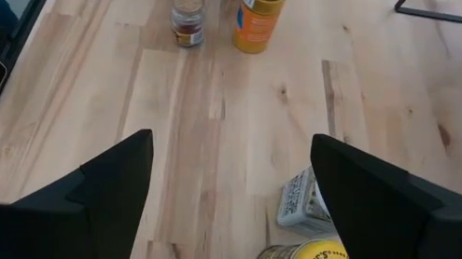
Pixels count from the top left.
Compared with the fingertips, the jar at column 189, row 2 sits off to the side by 3.0 cm left.
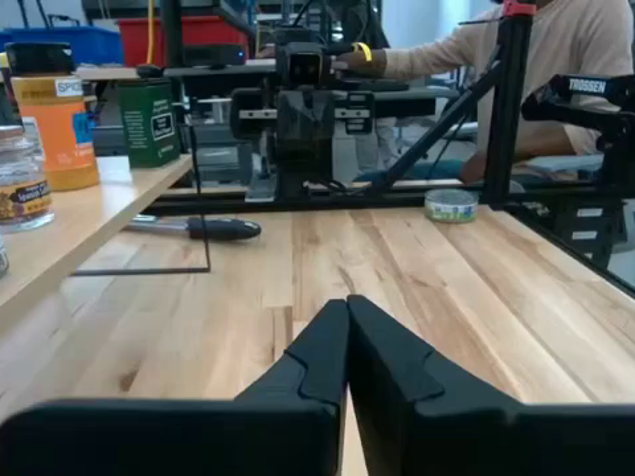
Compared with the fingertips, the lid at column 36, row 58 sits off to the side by 21.5 cm left.
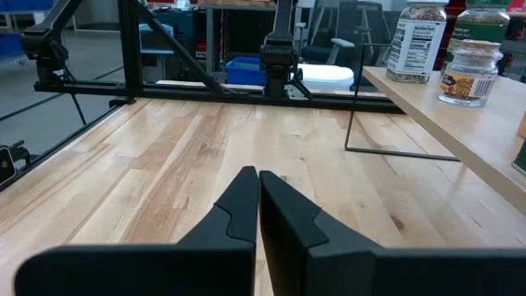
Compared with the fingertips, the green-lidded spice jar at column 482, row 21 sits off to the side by 30.7 cm right.
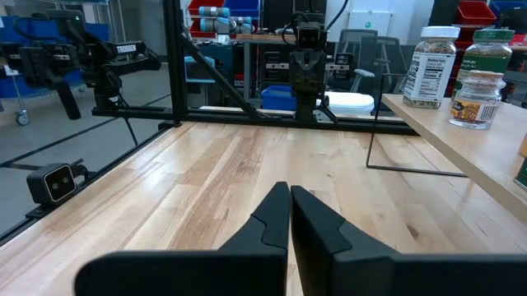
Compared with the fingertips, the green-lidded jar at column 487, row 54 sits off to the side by 30.6 cm right.
